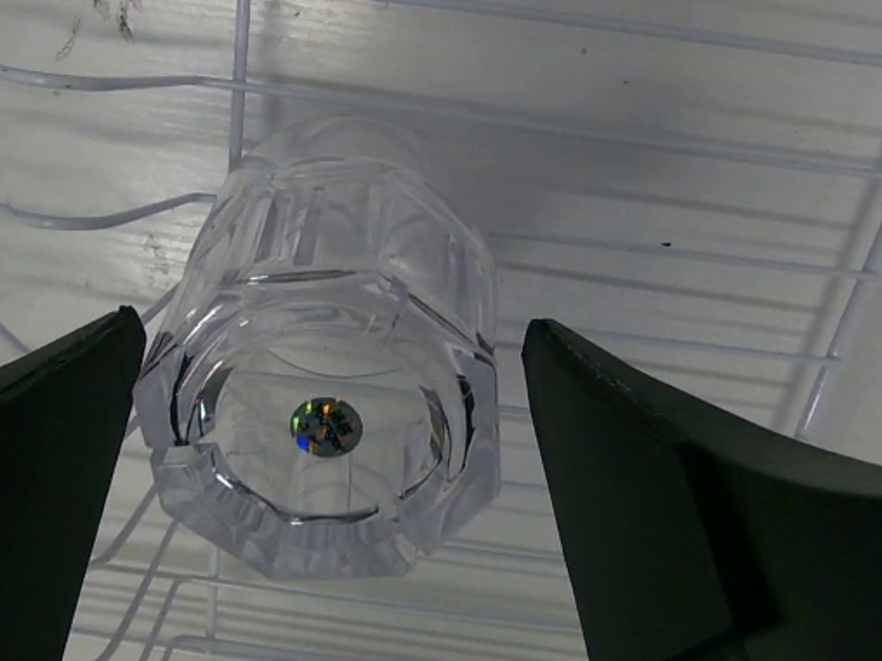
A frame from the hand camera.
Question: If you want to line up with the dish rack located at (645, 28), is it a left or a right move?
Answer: Right

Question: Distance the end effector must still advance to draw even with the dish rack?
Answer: Approximately 91 millimetres

